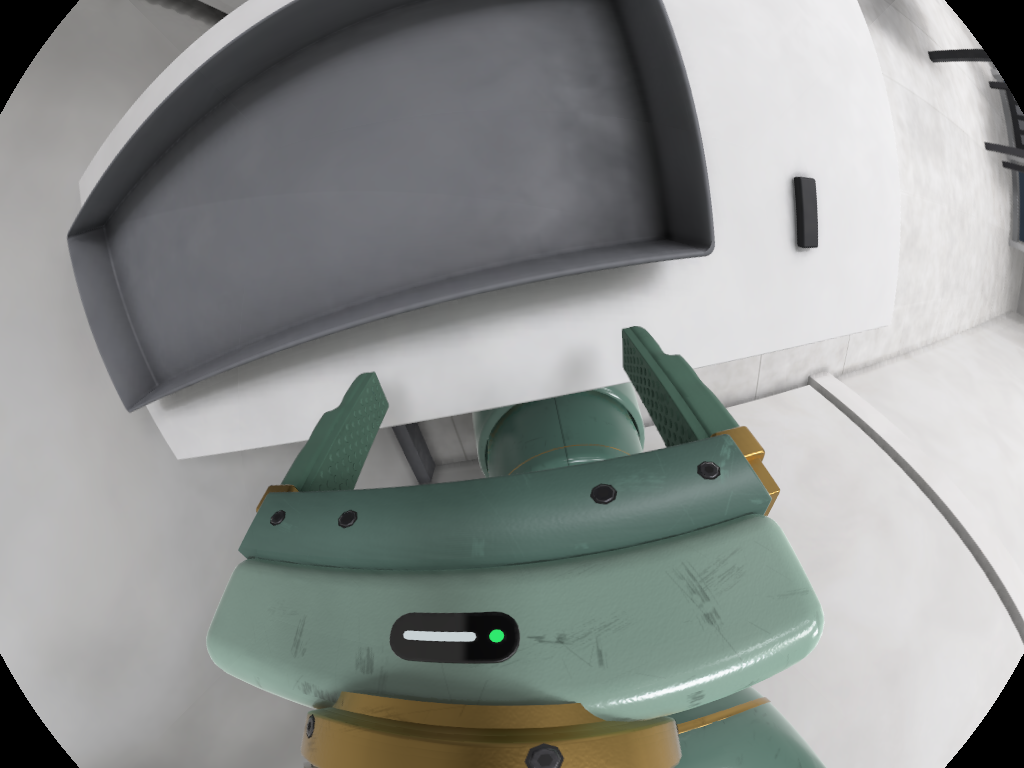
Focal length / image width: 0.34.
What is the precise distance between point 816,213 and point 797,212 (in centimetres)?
1.6

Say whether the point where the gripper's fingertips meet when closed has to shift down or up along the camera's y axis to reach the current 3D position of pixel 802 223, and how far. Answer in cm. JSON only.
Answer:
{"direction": "up", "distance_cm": 10.0}

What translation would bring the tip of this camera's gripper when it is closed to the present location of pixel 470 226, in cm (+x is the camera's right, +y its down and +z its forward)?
(-1.6, -7.7, 2.0)

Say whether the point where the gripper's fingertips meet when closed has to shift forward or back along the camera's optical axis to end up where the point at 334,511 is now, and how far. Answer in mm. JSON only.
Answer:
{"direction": "back", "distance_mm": 88}

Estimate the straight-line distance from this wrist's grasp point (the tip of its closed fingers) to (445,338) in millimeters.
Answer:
66

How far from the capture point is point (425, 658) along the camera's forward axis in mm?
36

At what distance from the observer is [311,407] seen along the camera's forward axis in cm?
22.8

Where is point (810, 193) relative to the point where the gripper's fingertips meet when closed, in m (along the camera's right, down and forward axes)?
(0.205, -0.120, -0.006)

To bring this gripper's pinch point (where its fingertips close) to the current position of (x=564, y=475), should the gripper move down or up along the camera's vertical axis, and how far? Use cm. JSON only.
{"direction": "down", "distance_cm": 2.4}

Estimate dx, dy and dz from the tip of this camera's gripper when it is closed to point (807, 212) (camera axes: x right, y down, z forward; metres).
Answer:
(0.203, -0.108, 0.001)

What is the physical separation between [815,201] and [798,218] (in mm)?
20

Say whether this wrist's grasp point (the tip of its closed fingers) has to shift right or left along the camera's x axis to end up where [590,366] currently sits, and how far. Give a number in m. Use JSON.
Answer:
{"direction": "right", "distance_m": 0.056}

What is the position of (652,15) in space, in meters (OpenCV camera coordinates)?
(0.065, -0.170, 0.086)

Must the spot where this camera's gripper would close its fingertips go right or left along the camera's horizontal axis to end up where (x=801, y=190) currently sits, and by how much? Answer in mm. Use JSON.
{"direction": "right", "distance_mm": 196}

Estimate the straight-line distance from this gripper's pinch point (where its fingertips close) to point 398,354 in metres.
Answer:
0.09

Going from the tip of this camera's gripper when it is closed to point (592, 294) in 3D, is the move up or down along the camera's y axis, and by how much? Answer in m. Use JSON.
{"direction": "up", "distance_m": 0.045}

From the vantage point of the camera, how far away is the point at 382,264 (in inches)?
7.11

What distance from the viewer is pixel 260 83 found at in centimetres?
11.6

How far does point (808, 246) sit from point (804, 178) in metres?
0.05

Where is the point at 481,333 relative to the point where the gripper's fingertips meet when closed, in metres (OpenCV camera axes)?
(-0.012, -0.023, 0.052)
